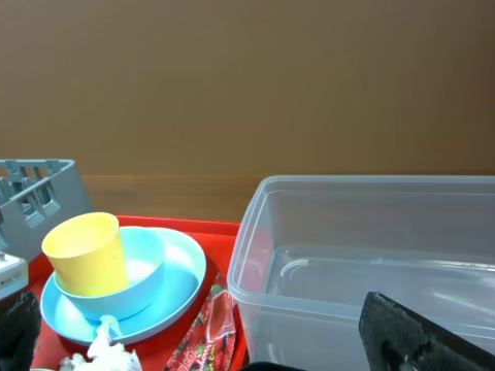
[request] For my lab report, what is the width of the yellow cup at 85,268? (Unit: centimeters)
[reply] Roughly 6.5 cm
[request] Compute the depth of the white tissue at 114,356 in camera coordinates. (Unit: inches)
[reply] Roughly 10.5 in
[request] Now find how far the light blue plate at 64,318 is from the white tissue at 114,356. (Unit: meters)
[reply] Roughly 0.097 m
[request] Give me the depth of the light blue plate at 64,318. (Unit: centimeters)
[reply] Roughly 33.7 cm
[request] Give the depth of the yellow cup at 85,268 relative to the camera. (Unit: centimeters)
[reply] Roughly 30.3 cm
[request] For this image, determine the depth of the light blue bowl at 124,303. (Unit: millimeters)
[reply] Roughly 312 mm
